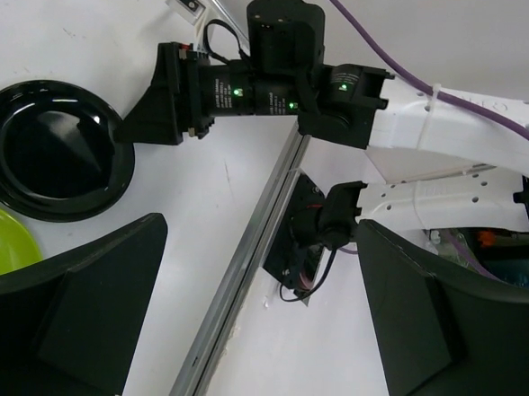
**Question:** Tell me: right or left, which direction moves the gripper toward the green plate seen at (x=13, y=250)?
Options: right | left
**Answer:** left

**Question:** Is the black plate seen at (x=56, y=166) positioned left of the gripper?
Options: No | Yes
**Answer:** Yes

**Question:** Image question: is the black plate seen at (x=56, y=166) up or down from the green plate seen at (x=13, y=250)?
Options: up | down
**Answer:** up

